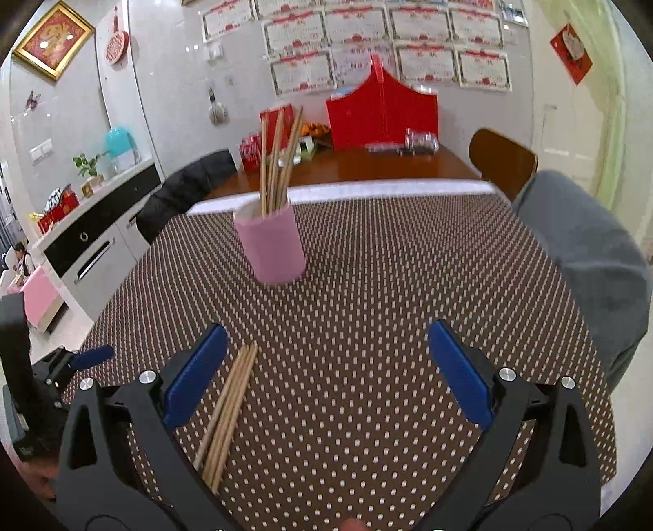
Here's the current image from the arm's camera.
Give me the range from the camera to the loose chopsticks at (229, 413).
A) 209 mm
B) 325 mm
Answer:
A
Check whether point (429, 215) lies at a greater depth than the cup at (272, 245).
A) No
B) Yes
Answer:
B
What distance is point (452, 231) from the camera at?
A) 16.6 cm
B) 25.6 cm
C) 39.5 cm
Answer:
C
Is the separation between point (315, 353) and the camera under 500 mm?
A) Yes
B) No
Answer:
A
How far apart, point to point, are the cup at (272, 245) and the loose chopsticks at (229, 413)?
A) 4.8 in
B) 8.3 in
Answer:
B
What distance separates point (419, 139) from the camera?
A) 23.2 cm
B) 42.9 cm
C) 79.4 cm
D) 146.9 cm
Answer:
C
